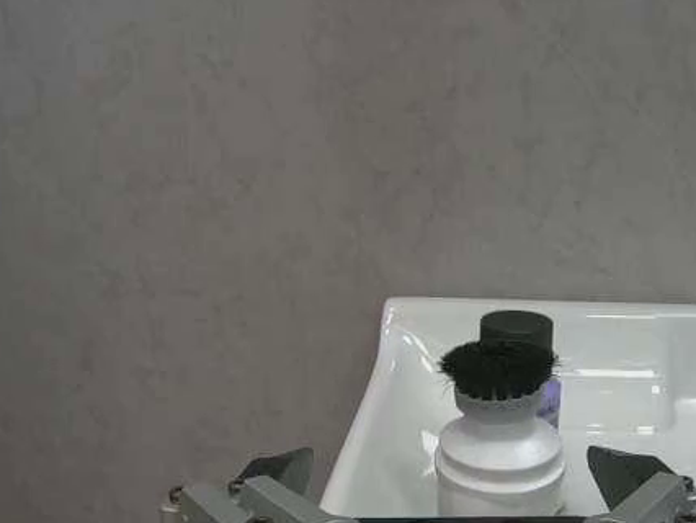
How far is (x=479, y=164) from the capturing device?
1.564ft

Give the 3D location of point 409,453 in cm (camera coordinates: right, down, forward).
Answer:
(3.8, 11.9, 39.0)

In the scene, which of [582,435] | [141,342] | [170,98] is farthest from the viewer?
[141,342]

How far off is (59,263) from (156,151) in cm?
13.3

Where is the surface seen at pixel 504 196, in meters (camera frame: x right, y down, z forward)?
(0.117, -0.048, 0.478)

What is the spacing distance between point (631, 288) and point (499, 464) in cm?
27.9

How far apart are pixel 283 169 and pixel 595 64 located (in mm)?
240

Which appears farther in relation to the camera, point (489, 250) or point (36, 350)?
point (36, 350)

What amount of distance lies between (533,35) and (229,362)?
35.3cm

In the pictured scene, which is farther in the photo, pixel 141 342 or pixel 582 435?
pixel 141 342

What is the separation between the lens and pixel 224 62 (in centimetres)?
49.7

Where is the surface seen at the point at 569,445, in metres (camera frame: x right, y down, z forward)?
(0.147, 0.122, 0.407)

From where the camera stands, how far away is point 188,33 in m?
0.50

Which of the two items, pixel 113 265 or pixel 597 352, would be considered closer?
pixel 597 352

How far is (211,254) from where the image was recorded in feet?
1.76

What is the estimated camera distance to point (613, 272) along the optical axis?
47.5 centimetres

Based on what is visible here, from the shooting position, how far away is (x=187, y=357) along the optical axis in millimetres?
566

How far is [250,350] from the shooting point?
0.55 meters

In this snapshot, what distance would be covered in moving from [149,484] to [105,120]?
1.083 ft

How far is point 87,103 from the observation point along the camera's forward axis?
0.53m

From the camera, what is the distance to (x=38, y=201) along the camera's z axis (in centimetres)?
55.3

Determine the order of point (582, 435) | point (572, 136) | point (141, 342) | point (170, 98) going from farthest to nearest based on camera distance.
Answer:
point (141, 342)
point (170, 98)
point (572, 136)
point (582, 435)

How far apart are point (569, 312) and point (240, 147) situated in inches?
11.00
